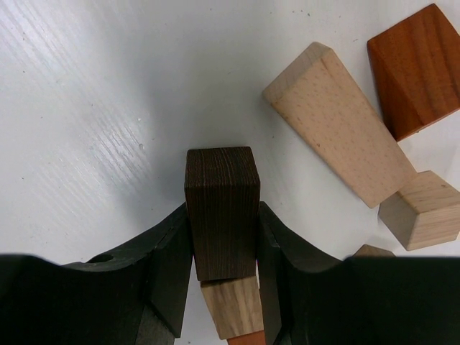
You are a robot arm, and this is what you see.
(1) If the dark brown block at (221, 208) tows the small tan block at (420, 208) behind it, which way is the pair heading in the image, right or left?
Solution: Left.
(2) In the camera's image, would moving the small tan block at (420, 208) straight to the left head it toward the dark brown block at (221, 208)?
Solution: Yes.
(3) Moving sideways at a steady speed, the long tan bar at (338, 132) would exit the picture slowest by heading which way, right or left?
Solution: Left.
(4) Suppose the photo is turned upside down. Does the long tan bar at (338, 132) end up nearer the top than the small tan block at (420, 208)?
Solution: No.
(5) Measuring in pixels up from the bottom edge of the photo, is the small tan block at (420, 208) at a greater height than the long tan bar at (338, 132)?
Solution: No.
